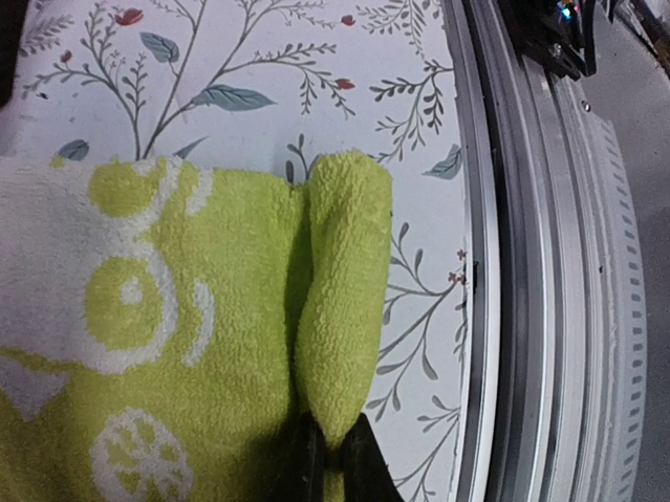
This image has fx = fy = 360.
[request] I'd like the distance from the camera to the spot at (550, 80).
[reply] 7.9 in.
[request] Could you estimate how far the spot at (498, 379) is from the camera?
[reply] 6.2 in.
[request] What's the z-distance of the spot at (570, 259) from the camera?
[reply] 6.4 in.
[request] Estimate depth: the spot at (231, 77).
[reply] 4.8 in.
